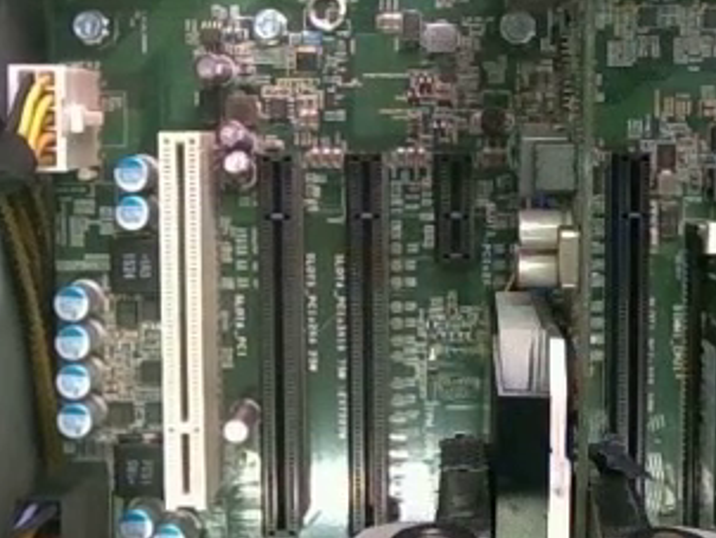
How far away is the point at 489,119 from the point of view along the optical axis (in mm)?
217

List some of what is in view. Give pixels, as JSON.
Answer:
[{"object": "gpu", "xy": [532, 382]}]

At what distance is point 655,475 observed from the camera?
0.733 feet

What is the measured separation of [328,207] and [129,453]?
0.245 ft

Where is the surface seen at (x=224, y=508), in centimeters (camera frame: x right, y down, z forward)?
(-3.1, 5.6, 23.4)

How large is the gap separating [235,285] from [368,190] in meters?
0.038

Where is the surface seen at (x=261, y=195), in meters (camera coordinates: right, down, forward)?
(-0.022, -0.018, 0.224)

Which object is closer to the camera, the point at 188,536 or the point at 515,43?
the point at 515,43

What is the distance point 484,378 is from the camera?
22.6 cm

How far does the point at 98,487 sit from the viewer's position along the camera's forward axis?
0.231m

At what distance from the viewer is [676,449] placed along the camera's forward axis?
223mm

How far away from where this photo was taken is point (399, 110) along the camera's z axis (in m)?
0.220

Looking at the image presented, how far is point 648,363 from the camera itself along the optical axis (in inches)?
8.69

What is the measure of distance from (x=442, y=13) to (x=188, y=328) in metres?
0.094

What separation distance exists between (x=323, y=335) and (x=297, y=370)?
10 millimetres

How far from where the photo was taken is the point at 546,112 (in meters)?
0.216

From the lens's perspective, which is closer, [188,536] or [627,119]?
[627,119]
